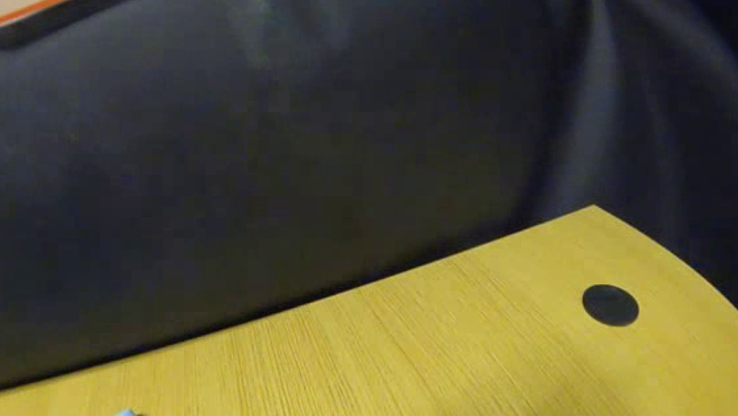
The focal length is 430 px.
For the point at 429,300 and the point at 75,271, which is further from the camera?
the point at 429,300

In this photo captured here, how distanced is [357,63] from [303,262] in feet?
0.610

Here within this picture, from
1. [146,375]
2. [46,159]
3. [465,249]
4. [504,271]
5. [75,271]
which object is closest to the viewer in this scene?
[46,159]

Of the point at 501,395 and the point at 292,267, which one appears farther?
the point at 292,267

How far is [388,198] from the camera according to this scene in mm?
355

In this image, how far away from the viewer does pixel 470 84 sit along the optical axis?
35.7 cm

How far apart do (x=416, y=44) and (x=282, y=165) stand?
0.163 metres

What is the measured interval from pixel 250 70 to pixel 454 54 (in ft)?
0.581

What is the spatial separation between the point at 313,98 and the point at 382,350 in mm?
212

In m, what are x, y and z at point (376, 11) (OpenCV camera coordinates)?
(0.025, -0.173, 0.299)

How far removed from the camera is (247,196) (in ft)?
0.986

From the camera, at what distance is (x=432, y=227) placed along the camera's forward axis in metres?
0.389

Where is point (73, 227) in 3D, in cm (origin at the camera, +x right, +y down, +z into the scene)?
(-20.7, 0.8, 24.5)

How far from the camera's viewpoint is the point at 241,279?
1.058ft

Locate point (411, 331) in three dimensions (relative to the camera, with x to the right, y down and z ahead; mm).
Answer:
(37, 103, 316)

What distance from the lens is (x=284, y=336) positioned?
32.2cm

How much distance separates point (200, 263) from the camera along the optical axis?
30.2 centimetres

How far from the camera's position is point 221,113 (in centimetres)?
27.2

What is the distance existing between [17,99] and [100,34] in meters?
0.075

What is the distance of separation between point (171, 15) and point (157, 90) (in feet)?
0.207

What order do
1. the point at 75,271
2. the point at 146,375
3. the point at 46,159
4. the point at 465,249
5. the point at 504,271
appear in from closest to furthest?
the point at 46,159
the point at 75,271
the point at 146,375
the point at 504,271
the point at 465,249

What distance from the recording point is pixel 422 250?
39.5cm

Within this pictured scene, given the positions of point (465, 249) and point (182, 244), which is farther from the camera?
point (465, 249)
